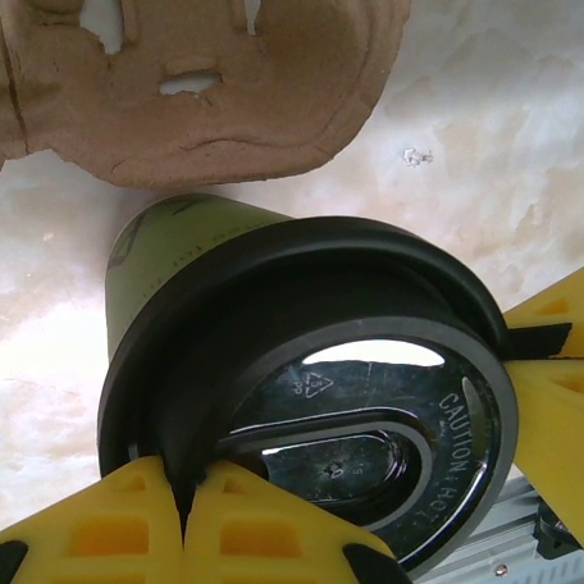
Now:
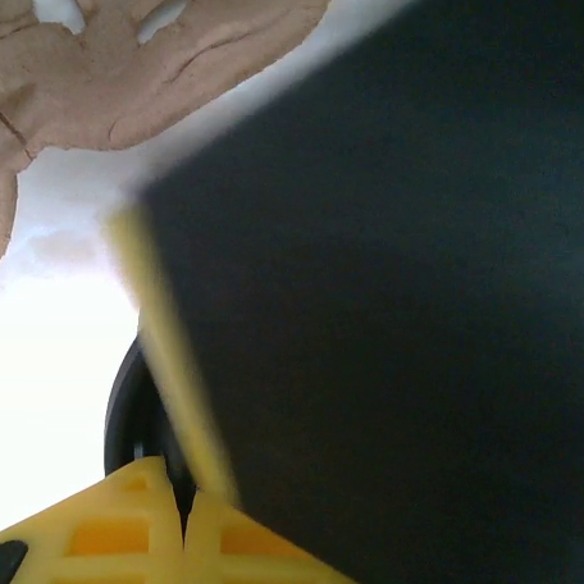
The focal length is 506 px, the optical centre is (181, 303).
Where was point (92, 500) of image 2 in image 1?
on the gripper
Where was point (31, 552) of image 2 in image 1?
on the gripper
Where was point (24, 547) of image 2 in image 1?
on the gripper
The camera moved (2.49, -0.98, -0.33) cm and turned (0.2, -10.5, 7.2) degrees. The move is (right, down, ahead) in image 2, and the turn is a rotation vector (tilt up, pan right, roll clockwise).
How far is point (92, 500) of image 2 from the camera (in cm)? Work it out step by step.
Match in image 1: it moves with the camera, so can't triangulate
Estimated depth ≈ 7.5 cm
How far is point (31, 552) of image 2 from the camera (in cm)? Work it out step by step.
Match in image 1: it moves with the camera, so can't triangulate
Estimated depth ≈ 6.2 cm
